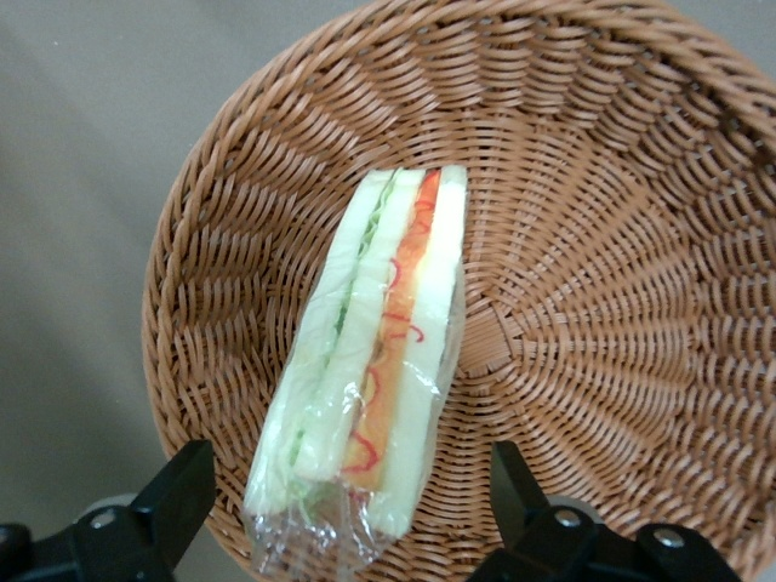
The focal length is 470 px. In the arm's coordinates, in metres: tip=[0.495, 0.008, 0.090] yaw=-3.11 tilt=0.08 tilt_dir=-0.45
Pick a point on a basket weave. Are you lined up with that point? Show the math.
Basket weave: at (606, 243)
Going straight down, the gripper lands at: (356, 447)
Gap right in the picture ≈ 0.109 m
Gap up in the picture ≈ 0.069 m
Picture right, in the arm's axes = (cos(yaw), sin(yaw)) = (cos(-3.11), sin(-3.11)) = (-1.000, -0.032)
Picture up, in the arm's axes = (-sin(yaw), cos(yaw)) = (0.032, -1.000)
Move = gap right × picture right + gap up × picture up = 0.109 × (-1.000, -0.032) + 0.069 × (0.032, -1.000) = (-0.107, -0.072) m
Target = tip + move = (0.495, 0.008) + (-0.107, -0.072) = (0.388, -0.064) m
Length of the move = √((-0.107)² + (-0.072)²) = 0.129 m
Lined up (within 0.02 m)? 0.129 ≥ 0.02, so no
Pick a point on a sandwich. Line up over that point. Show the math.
Sandwich: at (376, 352)
Going straight down, the gripper lands at: (356, 447)
Gap right in the picture ≈ 0.009 m
Gap up in the picture ≈ 0.037 m
Picture right, in the arm's axes = (cos(yaw), sin(yaw)) = (cos(-3.11), sin(-3.11)) = (-1.000, -0.032)
Picture up, in the arm's axes = (-sin(yaw), cos(yaw)) = (0.032, -1.000)
Move = gap right × picture right + gap up × picture up = 0.009 × (-1.000, -0.032) + 0.037 × (0.032, -1.000) = (-0.008, -0.037) m
Target = tip + move = (0.495, 0.008) + (-0.008, -0.037) = (0.487, -0.029) m
Length of the move = √((-0.008)² + (-0.037)²) = 0.038 m
Lined up before moving (within 0.02 m)? 0.038 ≥ 0.02, so no
